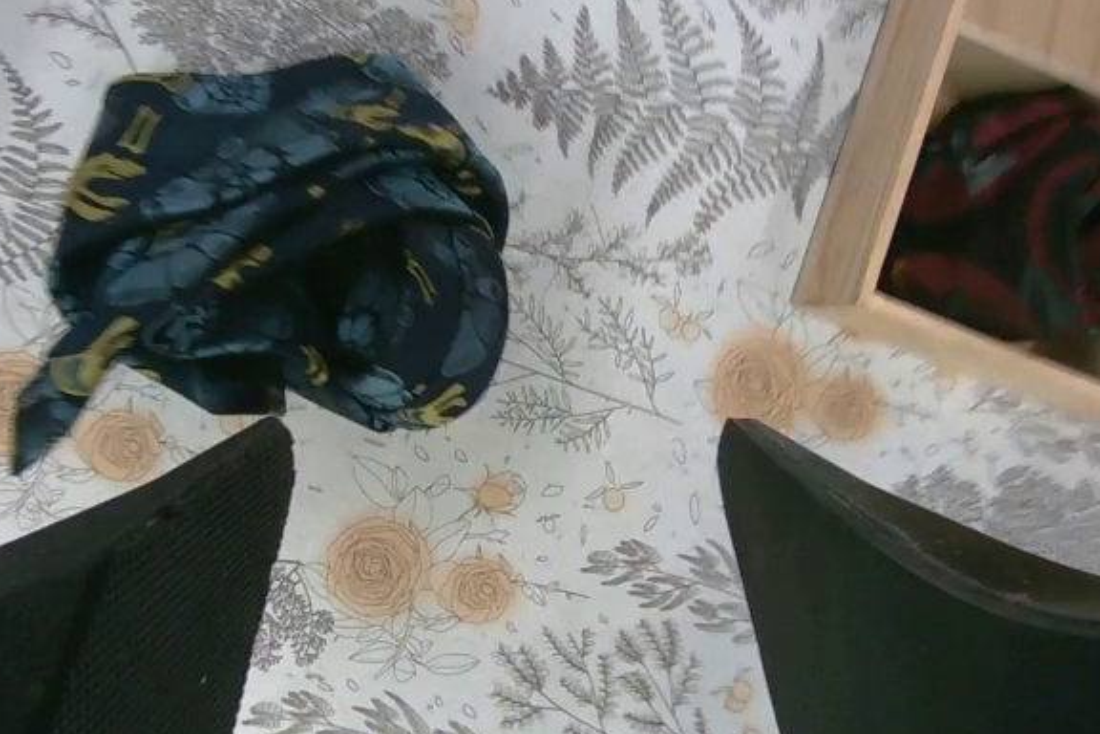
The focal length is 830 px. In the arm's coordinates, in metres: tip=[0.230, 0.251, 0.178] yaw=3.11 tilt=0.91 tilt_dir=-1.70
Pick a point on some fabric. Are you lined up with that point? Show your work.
Fabric: pixel (1013, 253)
Going straight down, the gripper lands at: (468, 409)
Offset right in the image ≈ 0.194 m
Offset up in the image ≈ 0.052 m
Image right, in the arm's axes = (cos(yaw), sin(yaw)) = (cos(3.11), sin(3.11)) = (-1.000, 0.032)
Image up, in the arm's axes = (-sin(yaw), cos(yaw)) = (-0.032, -1.000)
Move = offset right × image right + offset up × image up = 0.194 × (-1.000, 0.032) + 0.052 × (-0.032, -1.000) = (-0.196, -0.046) m
Target = tip + move = (0.230, 0.251) + (-0.196, -0.046) = (0.034, 0.205) m
Distance to move = √((-0.196)² + (-0.046)²) = 0.201 m
Lined up (within 0.02 m)? 0.201 ≥ 0.02, so no
